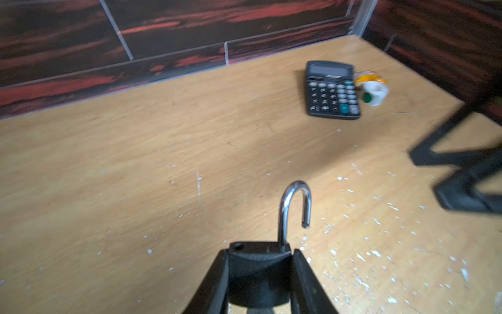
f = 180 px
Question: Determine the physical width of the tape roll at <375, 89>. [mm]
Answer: Approx. 53 mm.

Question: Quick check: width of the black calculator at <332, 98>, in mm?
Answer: Approx. 114 mm.

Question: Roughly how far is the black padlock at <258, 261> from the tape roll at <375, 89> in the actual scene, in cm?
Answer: Approx. 46.7 cm.

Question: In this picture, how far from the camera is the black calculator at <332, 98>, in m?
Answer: Approx. 0.394 m.

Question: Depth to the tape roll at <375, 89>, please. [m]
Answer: Approx. 0.407 m.

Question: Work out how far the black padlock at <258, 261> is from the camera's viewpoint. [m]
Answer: Approx. 0.078 m.

